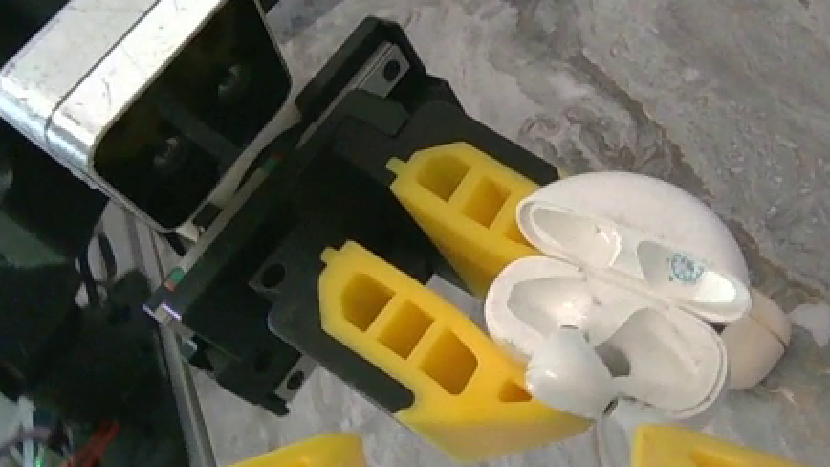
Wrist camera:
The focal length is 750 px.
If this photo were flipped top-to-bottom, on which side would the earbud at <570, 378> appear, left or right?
right

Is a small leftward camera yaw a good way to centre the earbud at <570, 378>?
no

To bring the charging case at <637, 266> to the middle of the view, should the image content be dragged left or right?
left

